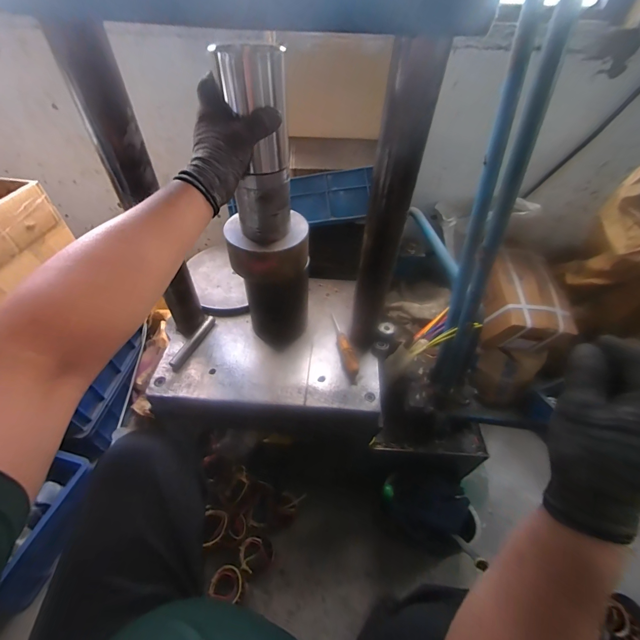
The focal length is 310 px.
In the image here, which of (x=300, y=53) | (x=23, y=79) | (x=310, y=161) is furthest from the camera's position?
(x=23, y=79)

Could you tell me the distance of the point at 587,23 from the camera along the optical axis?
0.746m

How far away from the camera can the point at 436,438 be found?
0.692 metres

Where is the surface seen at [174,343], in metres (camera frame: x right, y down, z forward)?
(-0.313, 0.050, 0.678)

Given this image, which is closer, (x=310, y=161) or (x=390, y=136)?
(x=390, y=136)

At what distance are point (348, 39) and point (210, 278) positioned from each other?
0.603 meters

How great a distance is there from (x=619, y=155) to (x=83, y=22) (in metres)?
1.265

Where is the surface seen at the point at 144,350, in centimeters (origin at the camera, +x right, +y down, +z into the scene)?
(-58.5, 10.2, 104.7)

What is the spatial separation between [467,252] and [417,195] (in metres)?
0.607

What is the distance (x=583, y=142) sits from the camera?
901 mm

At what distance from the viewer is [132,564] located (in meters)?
0.422

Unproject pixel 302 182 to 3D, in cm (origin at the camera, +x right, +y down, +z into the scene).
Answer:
(-4.4, -34.5, 78.4)

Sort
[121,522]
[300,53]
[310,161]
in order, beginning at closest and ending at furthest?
1. [121,522]
2. [300,53]
3. [310,161]

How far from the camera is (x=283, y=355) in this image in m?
0.680

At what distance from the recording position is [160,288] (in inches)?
13.14

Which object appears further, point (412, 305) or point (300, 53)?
point (412, 305)

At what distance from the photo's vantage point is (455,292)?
0.604 m

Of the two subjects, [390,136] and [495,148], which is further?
[495,148]

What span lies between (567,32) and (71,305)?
1.861 ft

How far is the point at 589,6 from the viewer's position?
772mm

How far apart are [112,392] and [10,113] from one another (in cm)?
87.7

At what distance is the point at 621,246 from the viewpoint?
2.443ft

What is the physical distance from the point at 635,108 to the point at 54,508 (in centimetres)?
175.2
